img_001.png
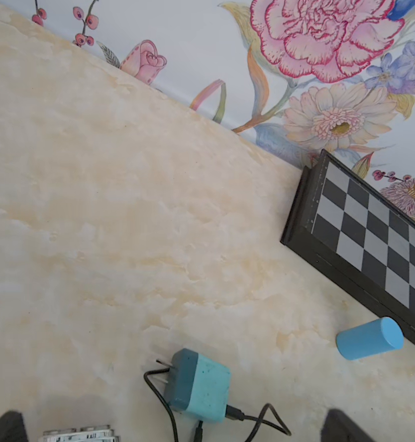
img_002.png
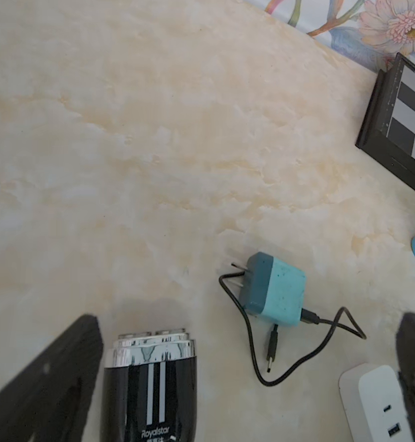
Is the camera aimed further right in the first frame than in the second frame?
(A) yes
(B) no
A
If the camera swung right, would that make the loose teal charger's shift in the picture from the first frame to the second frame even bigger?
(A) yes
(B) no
B
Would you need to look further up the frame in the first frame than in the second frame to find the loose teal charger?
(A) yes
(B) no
B
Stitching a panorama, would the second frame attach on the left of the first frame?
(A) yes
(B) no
A
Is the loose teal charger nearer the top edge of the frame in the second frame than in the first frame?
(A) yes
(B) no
A
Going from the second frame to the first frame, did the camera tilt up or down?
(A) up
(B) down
A
